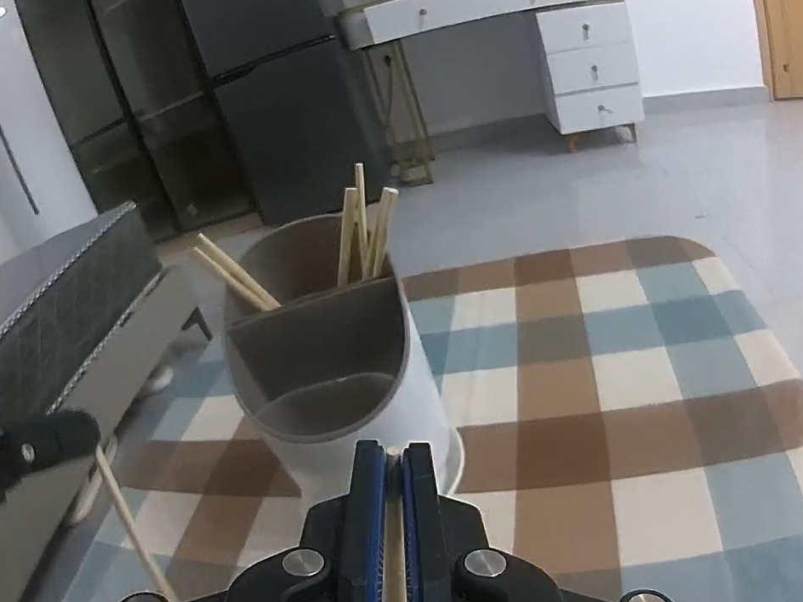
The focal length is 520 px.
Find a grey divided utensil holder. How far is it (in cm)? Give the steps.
Pixel: (297, 351)
Edges: (241, 405), (420, 338)
Size in pixels = √((420 − 241)² + (405 − 338)²) = 191 px
Real size ≈ 10.9 cm
Depth = focal length × real size / size in pixels = 520 × 10.9 / 191 = 29.7 cm
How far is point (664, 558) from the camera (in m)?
0.247
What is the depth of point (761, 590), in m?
0.205
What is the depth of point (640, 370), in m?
0.376
